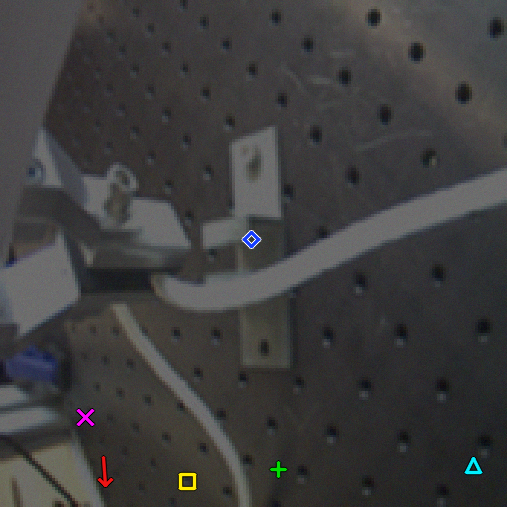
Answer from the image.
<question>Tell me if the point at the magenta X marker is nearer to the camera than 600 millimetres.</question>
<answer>yes</answer>
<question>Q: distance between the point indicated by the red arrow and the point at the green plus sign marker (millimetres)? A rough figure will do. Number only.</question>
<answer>184</answer>
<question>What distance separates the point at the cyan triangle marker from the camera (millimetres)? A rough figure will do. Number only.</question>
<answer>144</answer>
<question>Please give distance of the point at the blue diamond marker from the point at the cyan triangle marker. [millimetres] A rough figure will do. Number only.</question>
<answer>116</answer>
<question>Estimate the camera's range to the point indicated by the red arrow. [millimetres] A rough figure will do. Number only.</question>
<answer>311</answer>
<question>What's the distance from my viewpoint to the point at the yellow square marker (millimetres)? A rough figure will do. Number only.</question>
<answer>248</answer>
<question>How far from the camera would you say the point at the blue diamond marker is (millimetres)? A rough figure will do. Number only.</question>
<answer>180</answer>
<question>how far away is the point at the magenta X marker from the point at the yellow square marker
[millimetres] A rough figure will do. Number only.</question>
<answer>128</answer>
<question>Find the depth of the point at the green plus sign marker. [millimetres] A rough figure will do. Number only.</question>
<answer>202</answer>
